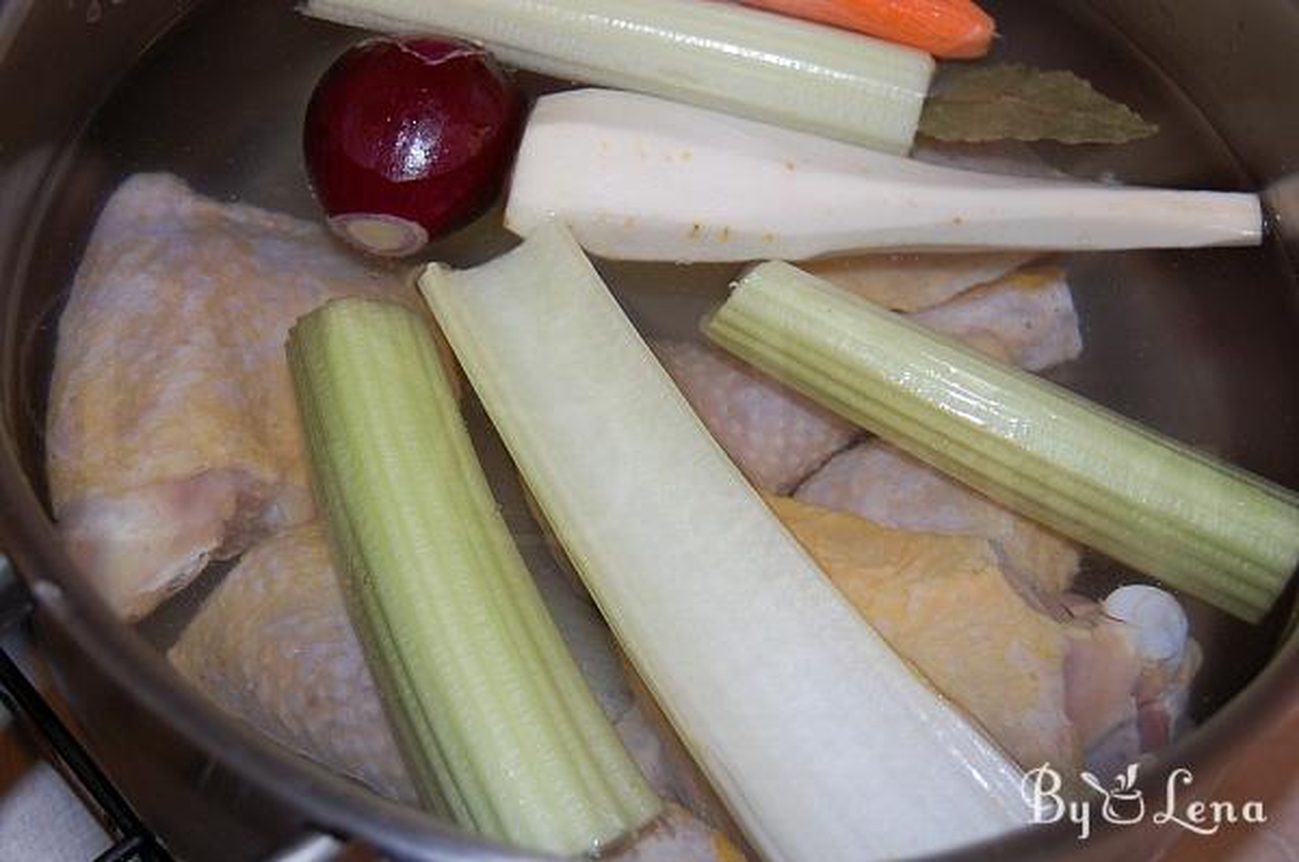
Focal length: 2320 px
**Question:** Before I pick it up, is the celery rib located at (449, 594) wider than 2 cm? Reply YES or NO.
**Answer:** YES

**Question:** Work out how long the white root vegetable located at (810, 196) is.
**Answer:** ~16.9 cm

**Question:** What's the distance from my viewpoint to the white root vegetable located at (810, 196)?
**Answer:** ~52.5 cm

